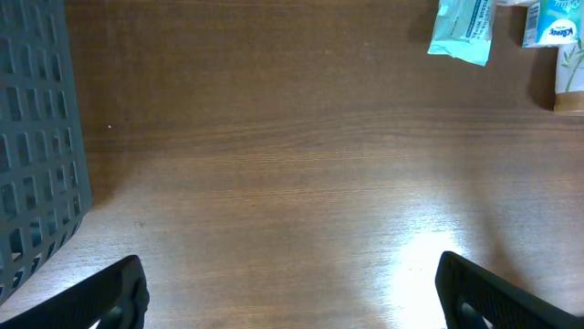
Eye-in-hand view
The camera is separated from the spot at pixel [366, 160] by 15.6 inches.
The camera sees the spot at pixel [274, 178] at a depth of 15.3 inches.
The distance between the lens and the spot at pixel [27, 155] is 10.0 inches.
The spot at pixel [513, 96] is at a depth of 15.7 inches.
